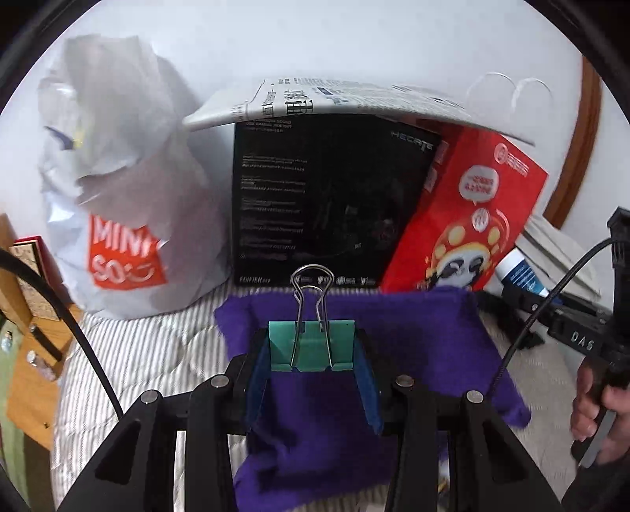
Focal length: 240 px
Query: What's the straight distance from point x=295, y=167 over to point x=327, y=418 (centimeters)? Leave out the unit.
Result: 24.3
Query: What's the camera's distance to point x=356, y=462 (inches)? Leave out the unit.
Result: 6.7
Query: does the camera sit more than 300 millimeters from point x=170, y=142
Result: No
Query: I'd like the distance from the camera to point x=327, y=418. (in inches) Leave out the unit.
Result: 8.0
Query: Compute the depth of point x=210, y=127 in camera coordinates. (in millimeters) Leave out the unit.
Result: 110
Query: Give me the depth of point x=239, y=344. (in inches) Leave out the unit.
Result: 8.5
